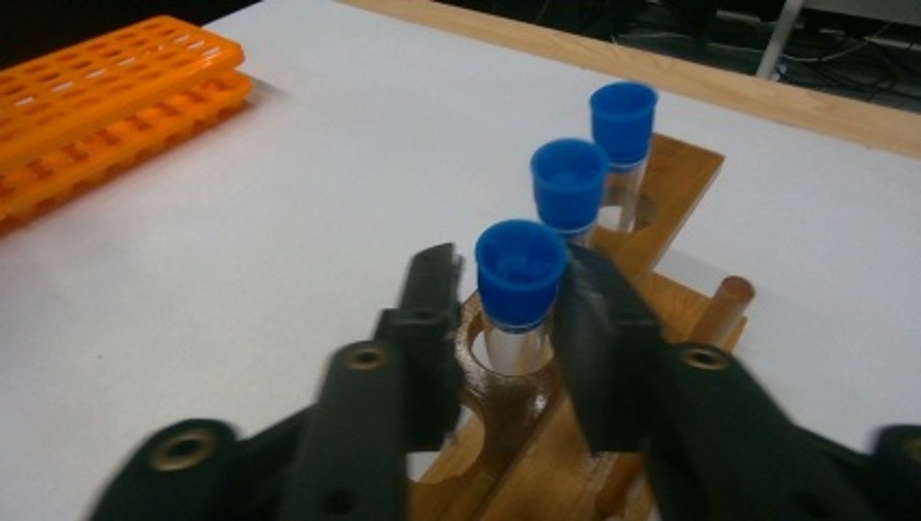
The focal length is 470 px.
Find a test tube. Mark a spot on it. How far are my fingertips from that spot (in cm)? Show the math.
Where the fingertips would meet: pixel (497, 287), depth ≈ 11.2 cm
Test tube: pixel (624, 100), depth ≈ 11.9 cm
Ahead = object depth - fingertip depth = 11.9 - 11.2 = 0.7 cm
Right of the fingertips ≈ 3.3 cm
Down from the fingertips ≈ -4.7 cm
Straight-line distance = √(ahead² + right² + down²) = √(0.7² + 3.3² + (-4.7)²) = 5.8 cm
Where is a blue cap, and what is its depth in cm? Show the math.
Position in the image: (522, 255)
Opposite edges: (521, 220), (521, 328)
Span in pixels = 328 - 220 = 108 px
True span ≈ 1.8 cm
Distance = focal length × true span / span in pixels = 470 × 1.8 / 108 = 7.8 cm
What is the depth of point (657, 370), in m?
0.069
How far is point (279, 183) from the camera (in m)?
0.312
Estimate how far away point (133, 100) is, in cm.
31.1
